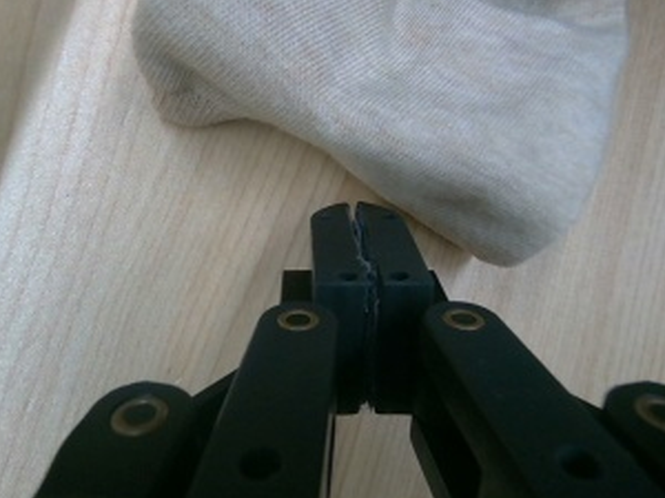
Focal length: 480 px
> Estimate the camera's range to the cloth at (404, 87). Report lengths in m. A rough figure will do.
Maybe 0.09 m.
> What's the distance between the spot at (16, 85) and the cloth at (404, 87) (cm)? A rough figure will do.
That's roughly 8 cm.
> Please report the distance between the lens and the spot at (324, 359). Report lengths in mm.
The spot at (324, 359) sits about 64 mm away.
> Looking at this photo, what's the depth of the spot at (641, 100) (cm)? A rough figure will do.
Roughly 13 cm from the viewpoint.
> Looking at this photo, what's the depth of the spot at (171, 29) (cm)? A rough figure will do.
Around 9 cm.
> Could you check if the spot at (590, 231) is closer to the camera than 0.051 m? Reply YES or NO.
NO.
